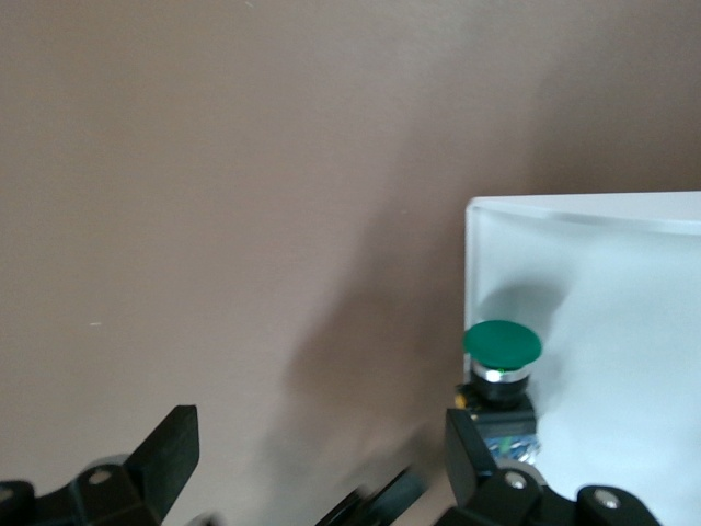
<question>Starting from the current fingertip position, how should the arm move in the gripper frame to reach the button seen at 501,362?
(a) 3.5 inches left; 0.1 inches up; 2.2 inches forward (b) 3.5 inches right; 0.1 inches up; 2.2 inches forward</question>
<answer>b</answer>
